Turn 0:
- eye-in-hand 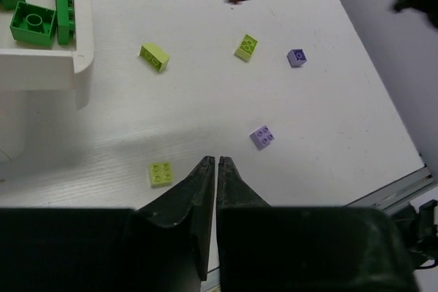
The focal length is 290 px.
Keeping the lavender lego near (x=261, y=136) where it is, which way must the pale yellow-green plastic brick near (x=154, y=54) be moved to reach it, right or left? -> right
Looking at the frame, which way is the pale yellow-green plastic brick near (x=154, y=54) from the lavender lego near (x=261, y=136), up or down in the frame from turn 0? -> up
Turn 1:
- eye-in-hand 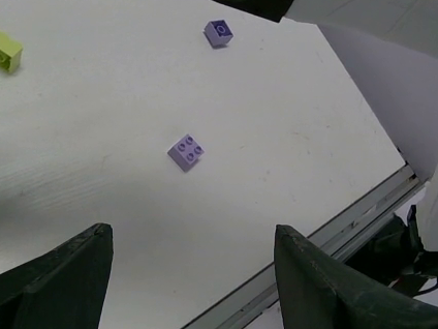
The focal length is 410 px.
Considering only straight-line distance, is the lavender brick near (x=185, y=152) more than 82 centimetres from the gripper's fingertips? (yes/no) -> No
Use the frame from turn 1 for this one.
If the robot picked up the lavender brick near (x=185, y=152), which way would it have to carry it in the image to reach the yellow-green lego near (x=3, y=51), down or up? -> up
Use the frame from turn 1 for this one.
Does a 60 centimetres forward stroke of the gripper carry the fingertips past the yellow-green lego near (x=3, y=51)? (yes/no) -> Yes
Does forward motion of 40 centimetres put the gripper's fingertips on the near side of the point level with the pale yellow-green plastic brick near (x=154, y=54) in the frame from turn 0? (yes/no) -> No
